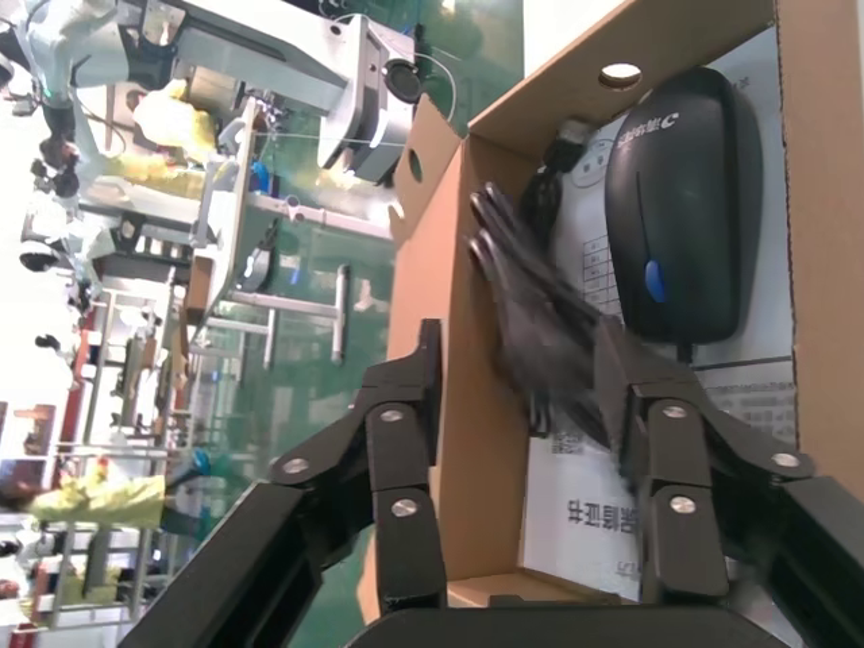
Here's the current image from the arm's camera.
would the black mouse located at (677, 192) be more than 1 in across yes
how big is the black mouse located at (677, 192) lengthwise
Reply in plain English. My estimate is 4.0 in.
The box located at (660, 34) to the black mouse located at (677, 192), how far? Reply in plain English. Somewhere around 2.9 in.
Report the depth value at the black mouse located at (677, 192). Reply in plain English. About 8.3 in from the camera.
